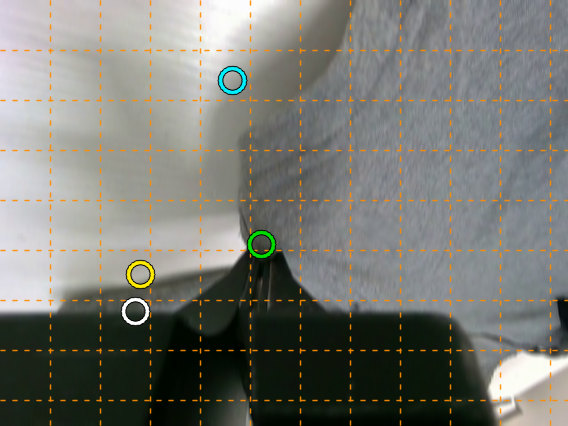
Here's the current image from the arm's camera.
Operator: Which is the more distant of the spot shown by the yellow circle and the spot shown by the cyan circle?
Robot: I'd go with the spot shown by the yellow circle.
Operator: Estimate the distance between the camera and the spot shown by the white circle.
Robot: Around 0.182 metres.
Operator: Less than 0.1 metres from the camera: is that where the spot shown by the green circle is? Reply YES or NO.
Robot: NO
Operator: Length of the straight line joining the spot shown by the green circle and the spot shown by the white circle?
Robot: The distance is about 0.080 metres.
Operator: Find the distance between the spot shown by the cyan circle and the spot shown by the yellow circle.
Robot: ~0.112 metres
